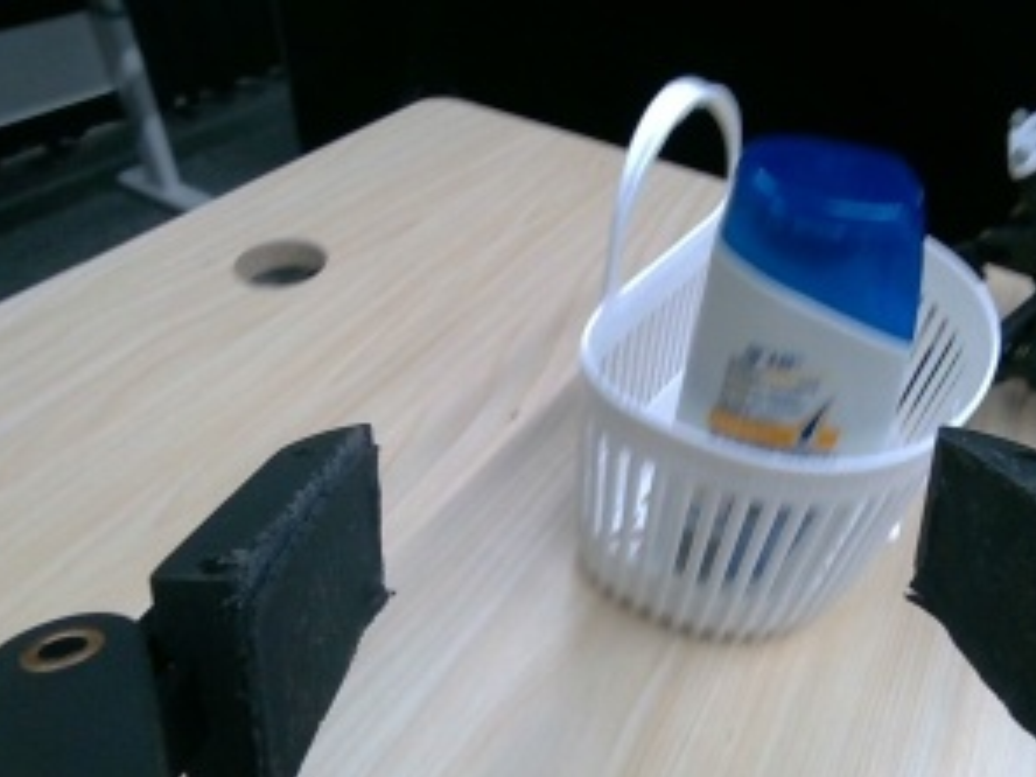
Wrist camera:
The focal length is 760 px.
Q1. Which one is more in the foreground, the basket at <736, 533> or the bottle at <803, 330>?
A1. The bottle

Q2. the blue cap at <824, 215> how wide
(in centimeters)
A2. About 4.4 centimeters

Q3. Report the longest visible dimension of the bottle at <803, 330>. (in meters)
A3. About 0.078 meters

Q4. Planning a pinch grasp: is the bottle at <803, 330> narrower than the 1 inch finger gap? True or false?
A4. False

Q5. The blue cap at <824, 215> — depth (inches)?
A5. About 6.3 inches

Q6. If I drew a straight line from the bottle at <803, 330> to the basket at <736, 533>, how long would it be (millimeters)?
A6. About 70 millimeters

